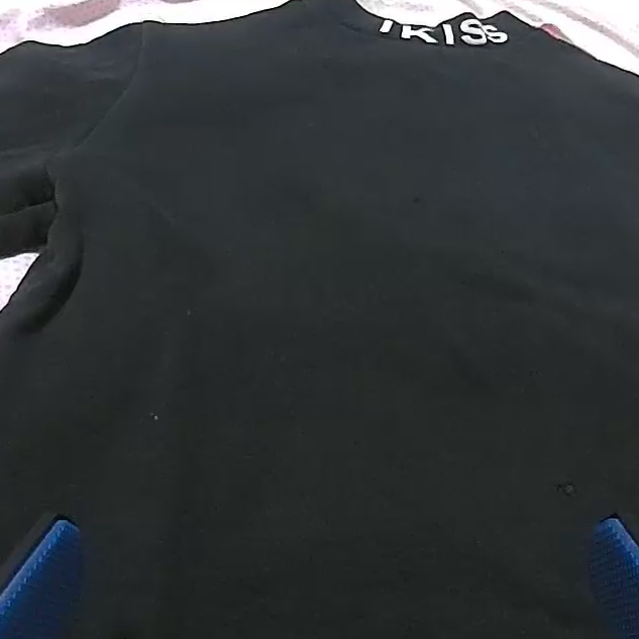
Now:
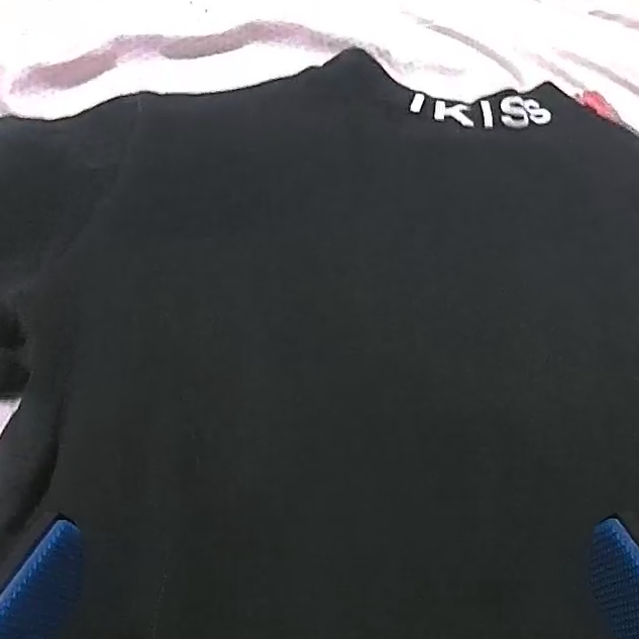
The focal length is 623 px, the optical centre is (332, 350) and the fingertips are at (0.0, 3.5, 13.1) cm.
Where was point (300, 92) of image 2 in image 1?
[283, 20]
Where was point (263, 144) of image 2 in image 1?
[253, 57]
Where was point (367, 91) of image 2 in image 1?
[342, 18]
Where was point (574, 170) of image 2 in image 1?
[530, 83]
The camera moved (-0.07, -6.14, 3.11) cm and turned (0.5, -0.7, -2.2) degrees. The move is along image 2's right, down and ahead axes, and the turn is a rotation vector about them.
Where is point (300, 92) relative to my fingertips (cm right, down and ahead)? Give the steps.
Same point in image 1: (283, 20)
Lens distortion: too large to triangulate
Depth by eye ≈ 31.0 cm
Right of the camera ≈ -1.7 cm
Down from the camera ≈ -13.7 cm
Offset = (right, down, depth) - fingertips = (-1.7, -13.7, 31.0) - (0.0, 3.5, 13.1) = (-1.7, -17.2, 17.9) cm
If I closed now, would that point be between the fingertips? no
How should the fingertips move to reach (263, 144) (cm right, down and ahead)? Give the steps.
Same point in image 1: (253, 57)
Lens distortion: too large to triangulate
Depth by eye ≈ 28.1 cm
Right of the camera ≈ -3.2 cm
Down from the camera ≈ -9.7 cm
Offset = (right, down, depth) - fingertips = (-3.2, -9.7, 28.1) - (0.0, 3.5, 13.1) = (-3.2, -13.2, 15.0) cm
If I closed now, would that point be between the fingertips? no
